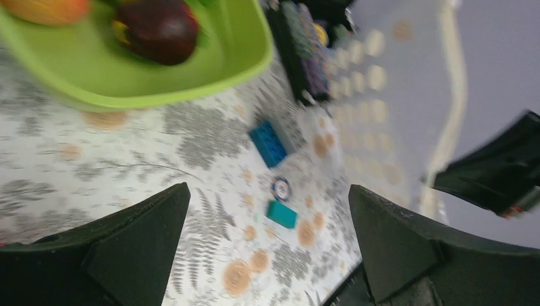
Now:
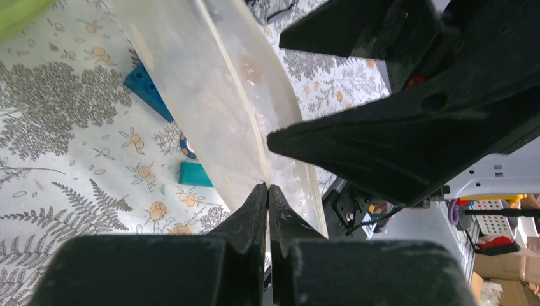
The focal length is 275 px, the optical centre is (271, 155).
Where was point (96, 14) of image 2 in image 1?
[243, 86]
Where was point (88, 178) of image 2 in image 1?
[214, 192]
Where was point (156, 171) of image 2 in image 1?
[254, 201]
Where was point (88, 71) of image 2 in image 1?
[230, 119]
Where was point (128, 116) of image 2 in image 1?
[246, 156]
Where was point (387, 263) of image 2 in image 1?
on the gripper
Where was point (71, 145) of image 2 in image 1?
[211, 165]
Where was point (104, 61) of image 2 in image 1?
[240, 115]
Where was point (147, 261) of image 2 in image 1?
on the gripper
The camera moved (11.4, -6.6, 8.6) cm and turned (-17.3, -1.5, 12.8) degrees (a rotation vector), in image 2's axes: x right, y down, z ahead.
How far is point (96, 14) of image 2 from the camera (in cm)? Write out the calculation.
Same point in image 1: (243, 86)
Lens distortion: small
Without the rotation = (243, 86) rotated by (17.3, 1.5, -12.8) degrees = (221, -3)
Shift in x = 221 - 96 = 125 px
Pixels from centre = 221 - 271 = -50 px
Depth = (focal length * move right - pixels from centre * move ahead) / shift = (275 * 11.4 - (-50) * 8.6) / 125 = (3135 - (-430)) / 125 = 3565 / 125 = 28.5 cm
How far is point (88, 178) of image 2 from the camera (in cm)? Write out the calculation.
Same point in image 1: (214, 192)
Lens distortion: small
Without the rotation = (214, 192) rotated by (17.3, 1.5, -12.8) degrees = (222, 120)
Shift in x = 222 - 88 = 134 px
Pixels from centre = 222 - 271 = -49 px
Depth = (focal length * move right - pixels from centre * move ahead) / shift = (275 * 11.4 - (-49) * 8.6) / 134 = (3135 - (-421.4)) / 134 = 3556.4 / 134 = 26.5 cm
